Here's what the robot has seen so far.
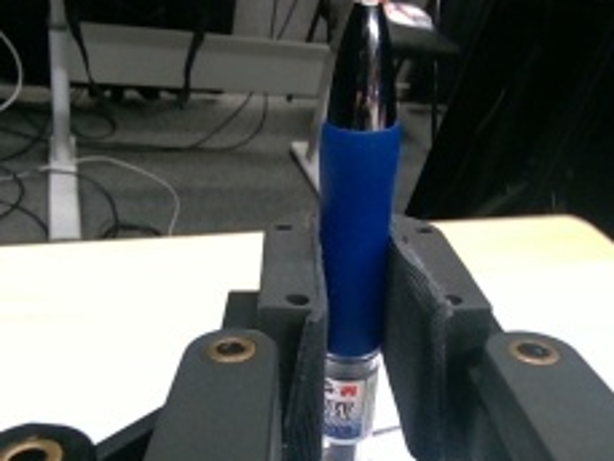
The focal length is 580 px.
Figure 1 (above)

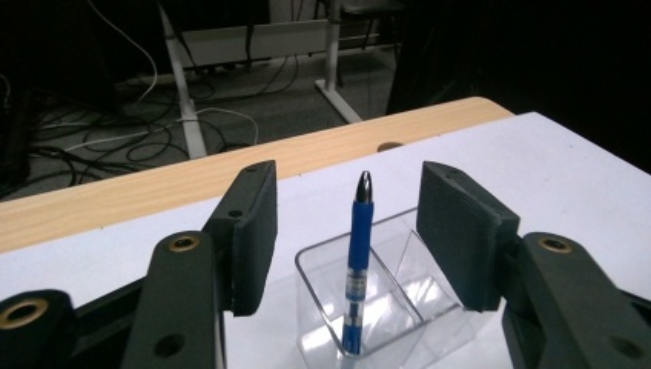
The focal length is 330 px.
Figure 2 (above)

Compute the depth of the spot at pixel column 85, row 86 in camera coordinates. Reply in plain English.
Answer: Somewhere near 1.29 metres.
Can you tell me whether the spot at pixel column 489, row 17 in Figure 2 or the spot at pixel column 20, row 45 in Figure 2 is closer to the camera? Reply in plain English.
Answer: The spot at pixel column 489, row 17 in Figure 2 sits closer.
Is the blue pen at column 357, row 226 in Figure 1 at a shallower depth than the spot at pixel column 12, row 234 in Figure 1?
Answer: yep
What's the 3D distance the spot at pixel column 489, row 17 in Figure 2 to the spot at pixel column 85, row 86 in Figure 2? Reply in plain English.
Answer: It comes to 1.50 metres.
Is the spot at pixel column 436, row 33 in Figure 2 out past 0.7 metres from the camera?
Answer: yep
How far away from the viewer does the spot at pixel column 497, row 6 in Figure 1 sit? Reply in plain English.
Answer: That's 1.20 metres.
